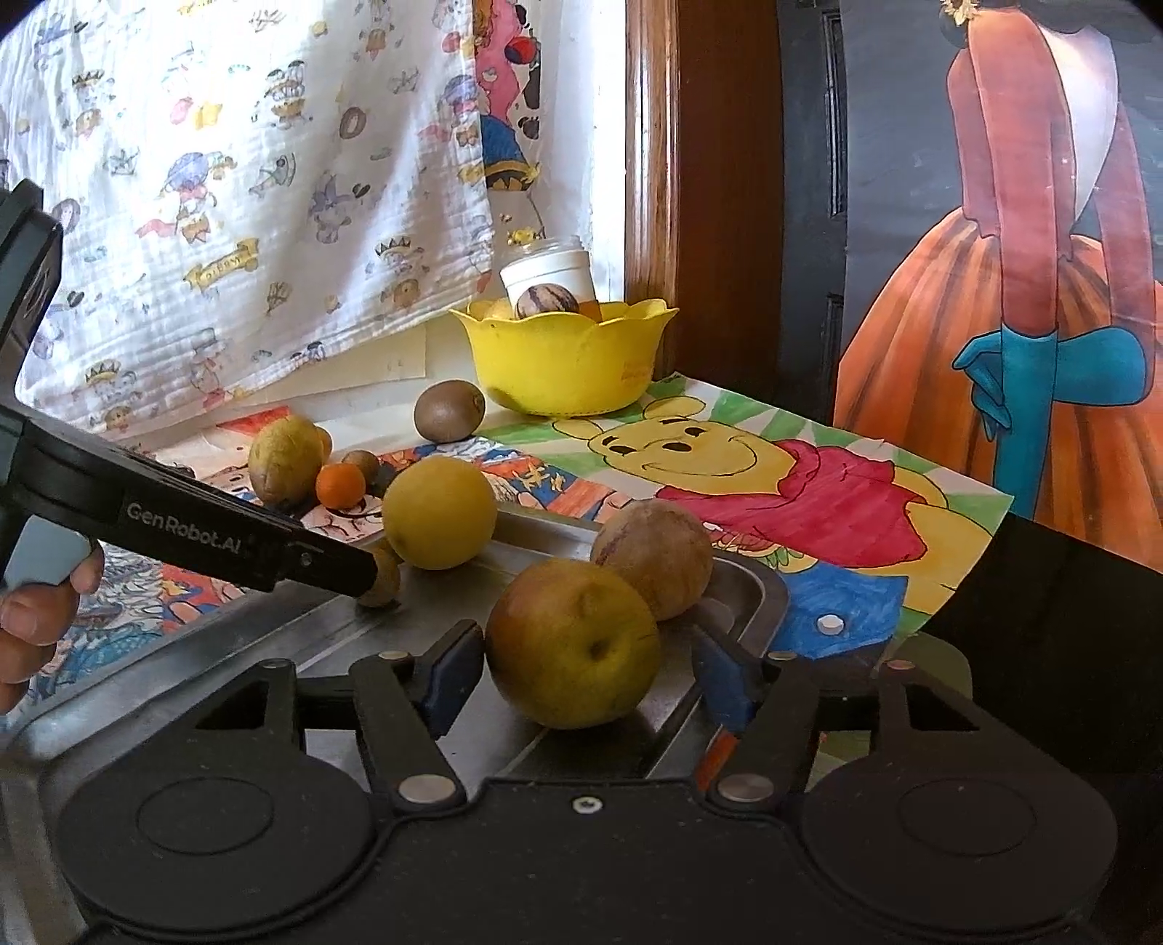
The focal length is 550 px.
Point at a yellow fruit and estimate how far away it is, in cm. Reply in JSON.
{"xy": [437, 507], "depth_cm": 24.1}
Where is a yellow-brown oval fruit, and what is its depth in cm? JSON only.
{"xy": [652, 539], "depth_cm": 20.0}
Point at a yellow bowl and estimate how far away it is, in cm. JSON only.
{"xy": [551, 362], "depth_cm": 43.6}
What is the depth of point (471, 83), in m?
0.434
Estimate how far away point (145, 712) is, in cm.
15.0
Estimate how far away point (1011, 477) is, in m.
0.500
